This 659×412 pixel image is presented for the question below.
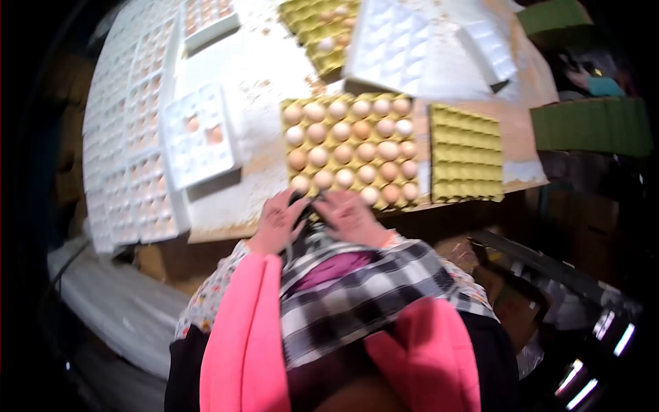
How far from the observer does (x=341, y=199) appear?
0.398 meters

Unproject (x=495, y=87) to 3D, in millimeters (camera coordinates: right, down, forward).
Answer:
(586, -431, 532)

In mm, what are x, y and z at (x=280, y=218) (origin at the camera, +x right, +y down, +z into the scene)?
(-101, 26, 358)

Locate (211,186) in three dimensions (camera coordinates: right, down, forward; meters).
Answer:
(-0.339, -0.045, 0.489)

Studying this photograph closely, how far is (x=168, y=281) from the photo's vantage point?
4.103ft

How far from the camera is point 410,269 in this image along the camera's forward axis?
20.8cm

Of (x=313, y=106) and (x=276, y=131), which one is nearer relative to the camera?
(x=313, y=106)

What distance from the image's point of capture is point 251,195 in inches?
19.97

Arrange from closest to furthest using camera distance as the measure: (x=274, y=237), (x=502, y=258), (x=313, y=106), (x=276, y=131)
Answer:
(x=274, y=237) < (x=313, y=106) < (x=276, y=131) < (x=502, y=258)

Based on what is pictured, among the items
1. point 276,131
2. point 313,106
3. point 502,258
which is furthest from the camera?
point 502,258

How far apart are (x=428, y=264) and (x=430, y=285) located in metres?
0.026

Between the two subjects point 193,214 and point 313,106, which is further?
point 193,214

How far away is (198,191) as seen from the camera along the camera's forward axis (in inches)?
19.19

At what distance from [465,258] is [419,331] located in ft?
5.593

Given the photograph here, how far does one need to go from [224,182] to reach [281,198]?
225 mm

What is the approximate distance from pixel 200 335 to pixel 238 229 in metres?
0.362

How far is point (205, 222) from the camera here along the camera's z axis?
0.510m

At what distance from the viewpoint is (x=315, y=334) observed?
154 millimetres

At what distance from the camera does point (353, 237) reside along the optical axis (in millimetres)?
368

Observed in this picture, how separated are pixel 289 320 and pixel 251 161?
43.6 centimetres

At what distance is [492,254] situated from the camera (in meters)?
1.524

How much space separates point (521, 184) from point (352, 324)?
853mm
